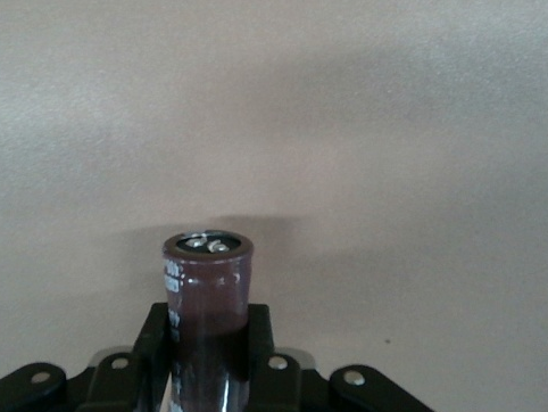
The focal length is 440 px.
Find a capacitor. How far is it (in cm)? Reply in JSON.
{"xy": [207, 330], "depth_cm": 13.3}
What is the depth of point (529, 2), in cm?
16.0
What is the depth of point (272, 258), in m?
0.179
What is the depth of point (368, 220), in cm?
17.6
